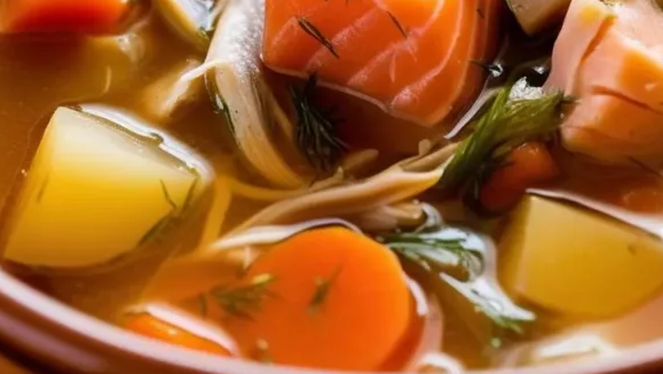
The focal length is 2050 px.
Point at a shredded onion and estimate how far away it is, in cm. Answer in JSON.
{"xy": [250, 87], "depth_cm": 33.4}
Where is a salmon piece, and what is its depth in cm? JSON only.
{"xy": [377, 14], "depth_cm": 32.5}
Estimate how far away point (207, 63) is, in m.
0.338
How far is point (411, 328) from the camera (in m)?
0.306
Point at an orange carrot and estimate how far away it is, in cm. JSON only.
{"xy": [320, 303], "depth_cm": 30.4}
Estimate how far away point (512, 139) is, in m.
0.321
